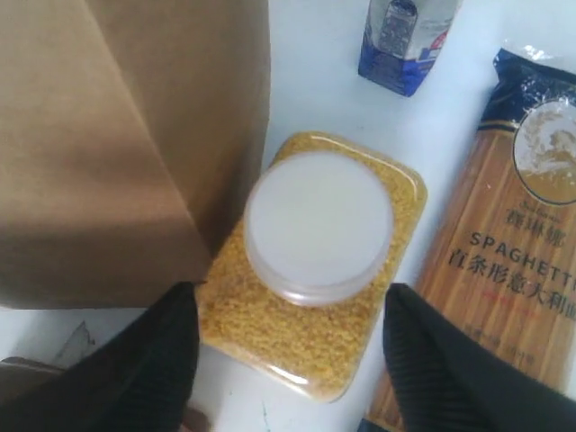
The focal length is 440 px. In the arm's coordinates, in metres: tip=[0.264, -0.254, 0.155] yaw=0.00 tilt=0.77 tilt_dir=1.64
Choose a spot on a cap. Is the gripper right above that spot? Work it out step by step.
Cap: pixel (319, 226)
Going straight down, the gripper lands at: (294, 318)
Offset right in the picture ≈ 0.008 m
Offset up in the picture ≈ 0.021 m
Picture right, in the arm's axes = (cos(yaw), sin(yaw)) = (cos(0.00), sin(0.00)) = (1.000, 0.000)
Picture up, in the arm's axes = (-sin(yaw), cos(yaw)) = (0.000, 1.000)
Move = offset right × picture right + offset up × picture up = 0.008 × (1.000, 0.000) + 0.021 × (0.000, 1.000) = (0.008, 0.021) m
New position = tip + move = (0.264, -0.254) + (0.008, 0.021) = (0.272, -0.233) m
Distance to move = √(0.008² + 0.021²) = 0.022 m
Lined up (within 0.02 m)? 0.022 ≥ 0.02, so no
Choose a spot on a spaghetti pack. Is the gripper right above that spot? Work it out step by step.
Spaghetti pack: pixel (513, 253)
Going straight down, the gripper lands at: (294, 318)
Offset right in the picture ≈ 0.112 m
Offset up in the picture ≈ 0.050 m
Picture right, in the arm's axes = (cos(yaw), sin(yaw)) = (cos(0.00), sin(0.00)) = (1.000, 0.000)
Picture up, in the arm's axes = (-sin(yaw), cos(yaw)) = (0.000, 1.000)
Move = offset right × picture right + offset up × picture up = 0.112 × (1.000, 0.000) + 0.050 × (0.000, 1.000) = (0.112, 0.050) m
New position = tip + move = (0.264, -0.254) + (0.112, 0.050) = (0.376, -0.204) m
Distance to move = √(0.112² + 0.050²) = 0.123 m
Lined up (within 0.02 m)? 0.123 ≥ 0.02, so no
